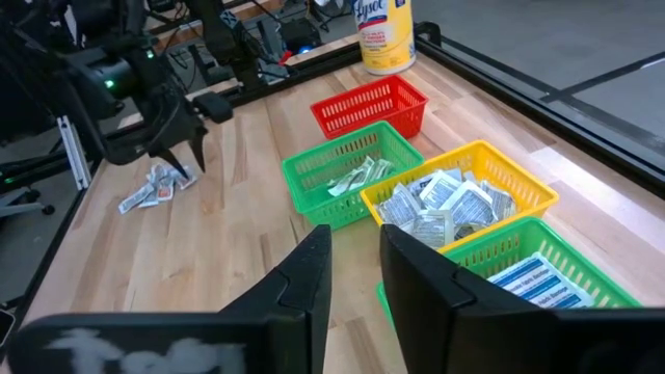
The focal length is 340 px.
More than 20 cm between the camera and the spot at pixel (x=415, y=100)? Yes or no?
Yes
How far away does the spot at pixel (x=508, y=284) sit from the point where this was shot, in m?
About 0.269 m
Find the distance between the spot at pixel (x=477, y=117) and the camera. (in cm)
About 48.7 cm
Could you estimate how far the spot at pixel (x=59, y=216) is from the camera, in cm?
About 213.2 cm
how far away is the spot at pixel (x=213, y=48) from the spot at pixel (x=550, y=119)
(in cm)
About 58.4 cm
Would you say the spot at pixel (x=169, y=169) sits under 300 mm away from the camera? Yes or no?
No
